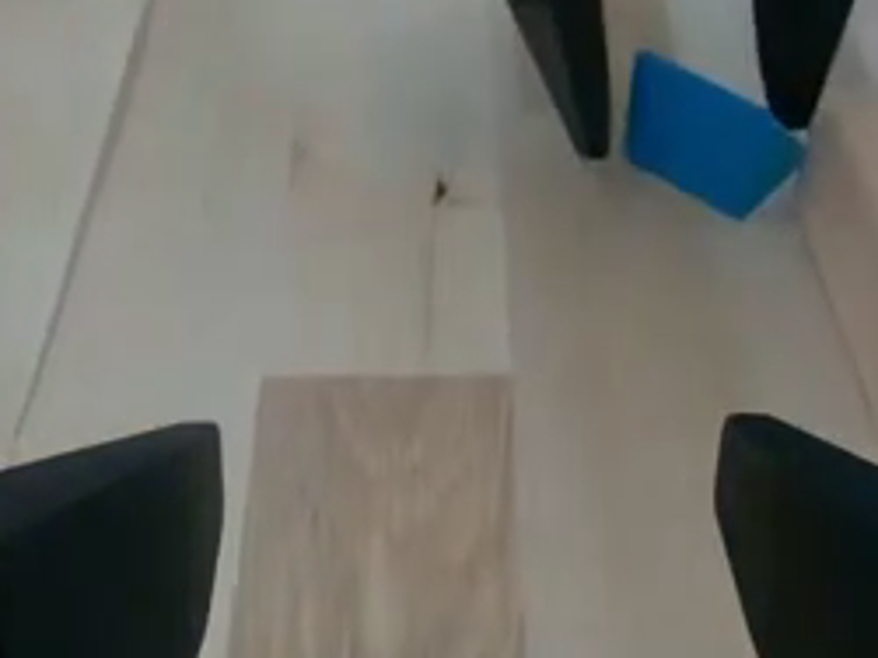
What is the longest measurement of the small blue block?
approx. 3.4 centimetres
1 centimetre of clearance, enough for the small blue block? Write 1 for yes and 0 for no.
0
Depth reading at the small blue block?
approx. 23.0 centimetres
